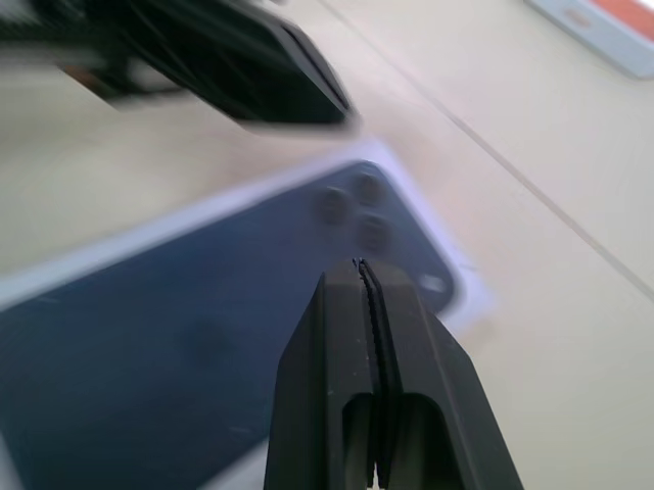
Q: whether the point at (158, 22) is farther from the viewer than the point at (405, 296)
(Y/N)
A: Y.
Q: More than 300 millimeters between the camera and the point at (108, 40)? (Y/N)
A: N.
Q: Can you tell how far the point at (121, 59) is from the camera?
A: 122 millimeters.
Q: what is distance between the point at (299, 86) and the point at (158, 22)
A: 41 millimeters.
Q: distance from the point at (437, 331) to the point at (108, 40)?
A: 120 millimeters.
